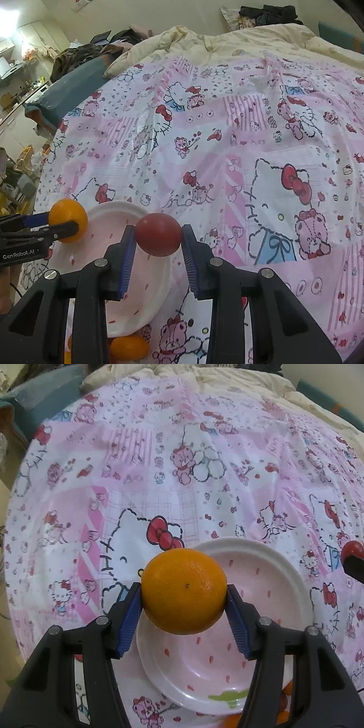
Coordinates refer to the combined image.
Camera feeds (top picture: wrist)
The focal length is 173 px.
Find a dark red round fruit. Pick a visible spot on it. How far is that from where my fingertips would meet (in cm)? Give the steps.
Where the fingertips would meet: pixel (159, 234), depth ≈ 12.9 cm
Dark red round fruit: pixel (158, 234), depth ≈ 11.0 cm
Ahead = object depth − fingertip depth = 11.0 − 12.9 = -1.9 cm
Right of the fingertips ≈ -0.1 cm
Down from the fingertips ≈ -0.5 cm
Straight-line distance = √(ahead² + right² + down²) = √((-1.9)² + (-0.1)² + (-0.5)²) = 2.0 cm
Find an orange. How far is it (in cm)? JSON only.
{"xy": [68, 217], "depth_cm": 19.6}
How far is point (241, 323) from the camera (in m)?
0.039
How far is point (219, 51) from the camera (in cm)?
53.7
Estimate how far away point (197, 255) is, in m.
0.082
